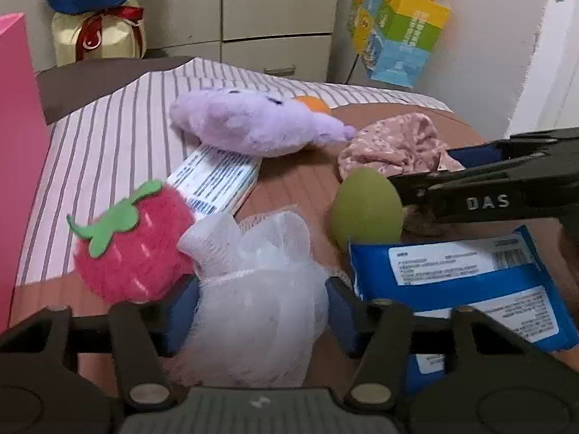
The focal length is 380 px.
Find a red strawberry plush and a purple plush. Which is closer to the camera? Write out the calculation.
Red strawberry plush: pixel (125, 257), depth ≈ 15.2 cm
Purple plush: pixel (249, 122), depth ≈ 20.5 cm
Depths: 15.2 < 20.5
Answer: red strawberry plush
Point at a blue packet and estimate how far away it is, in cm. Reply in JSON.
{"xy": [499, 275], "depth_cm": 17.0}
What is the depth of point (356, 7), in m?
0.78
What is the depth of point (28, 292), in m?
0.17
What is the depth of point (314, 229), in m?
0.22
